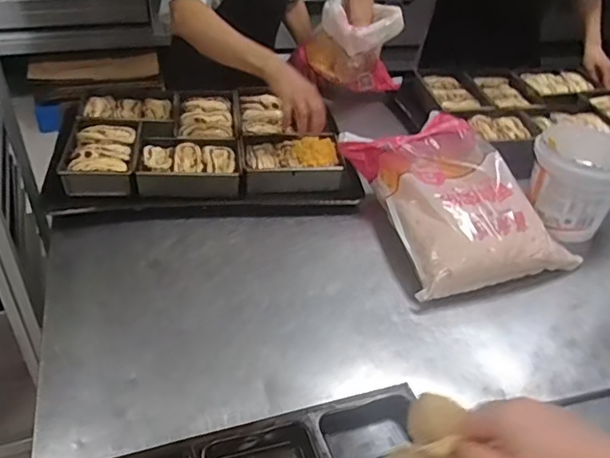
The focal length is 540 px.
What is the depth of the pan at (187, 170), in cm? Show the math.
Endpoints: (135, 171), (240, 174)
Physical size: about 20.3 cm
Size in pixels = sqrt((240 - 135)^2 + (174 - 171)^2) = 105 px
Distance = focal length * physical size / size in pixels = 540 * 20.3 / 105 = 104.4 cm
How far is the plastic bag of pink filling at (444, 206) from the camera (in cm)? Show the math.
Endpoints: (339, 136), (581, 263)
Physical size: about 49.1 cm
Size in pixels = sqrt((581 - 339)^2 + (263 - 136)^2) = 273 px
Distance = focal length * physical size / size in pixels = 540 * 49.1 / 273 = 97.1 cm
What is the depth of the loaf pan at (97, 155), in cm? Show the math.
Endpoints: (58, 168), (133, 167)
Physical size: about 14.5 cm
Size in pixels = sqrt((133 - 58)^2 + (168 - 167)^2) = 75 px
Distance = focal length * physical size / size in pixels = 540 * 14.5 / 75 = 104.4 cm
